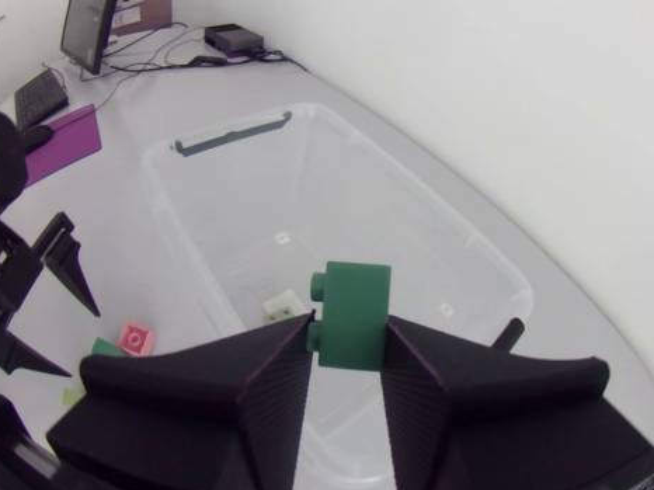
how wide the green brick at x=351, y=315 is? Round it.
Roughly 2cm
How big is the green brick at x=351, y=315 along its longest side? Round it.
Roughly 3cm
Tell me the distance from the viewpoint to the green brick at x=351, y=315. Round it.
Roughly 10cm
